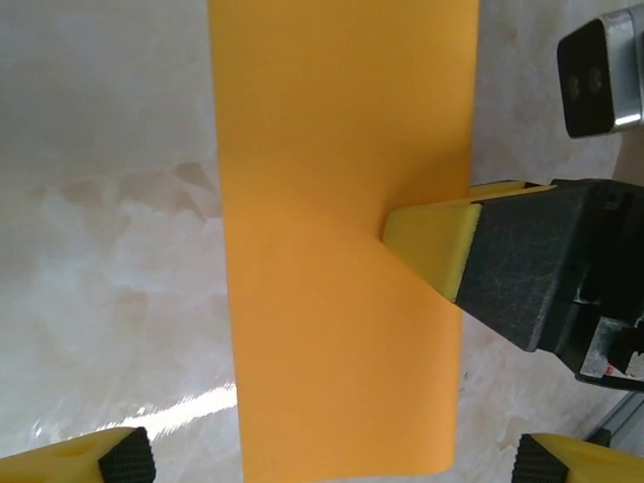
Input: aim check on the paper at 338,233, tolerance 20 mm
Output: Yes.
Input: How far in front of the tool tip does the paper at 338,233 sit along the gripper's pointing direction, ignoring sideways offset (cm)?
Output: 10.5 cm.
